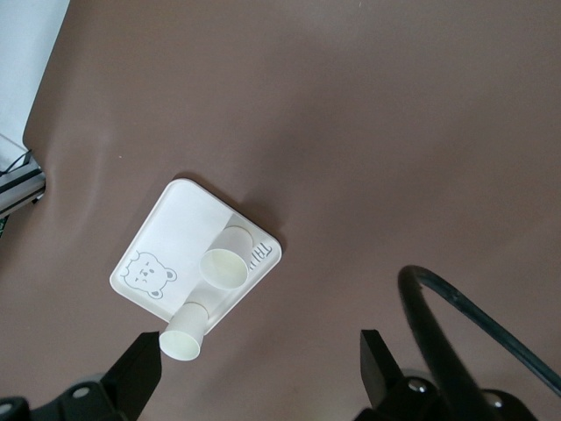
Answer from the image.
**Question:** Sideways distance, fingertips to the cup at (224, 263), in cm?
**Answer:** 7.2 to the left

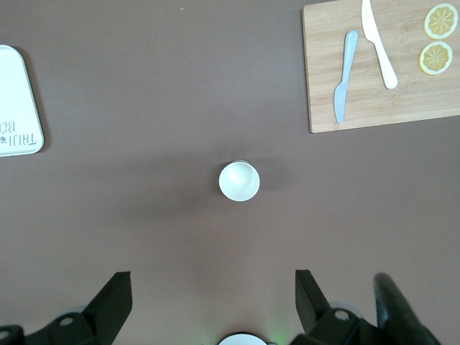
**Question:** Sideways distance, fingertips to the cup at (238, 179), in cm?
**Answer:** 3.0 to the right

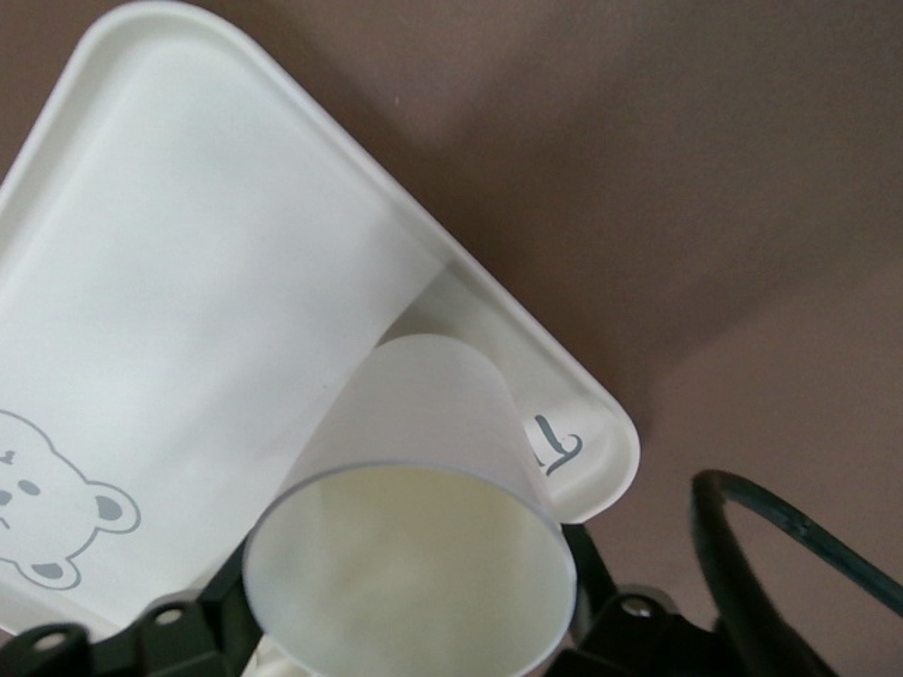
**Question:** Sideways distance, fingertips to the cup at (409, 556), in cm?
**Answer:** 0.2 to the left

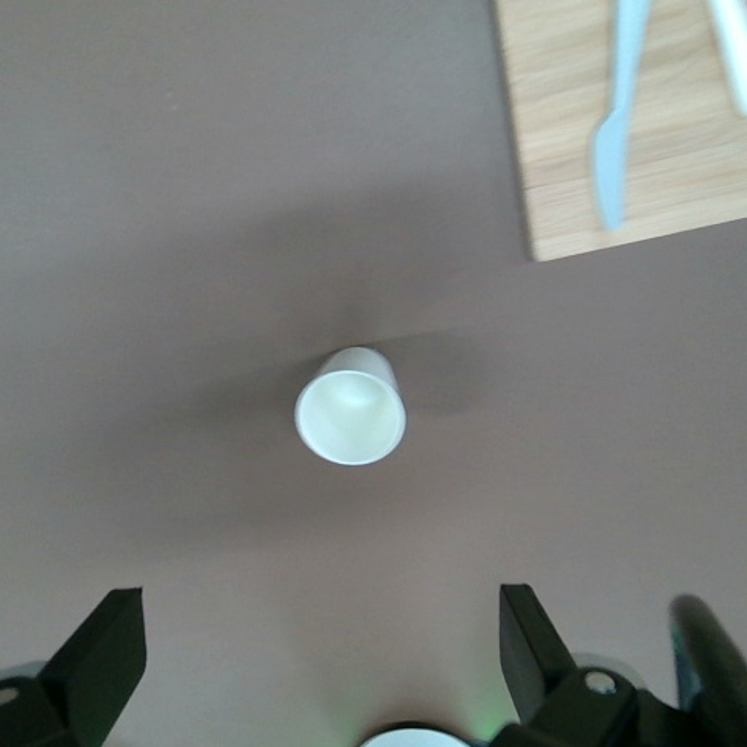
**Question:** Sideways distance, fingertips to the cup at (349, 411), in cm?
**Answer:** 0.4 to the right

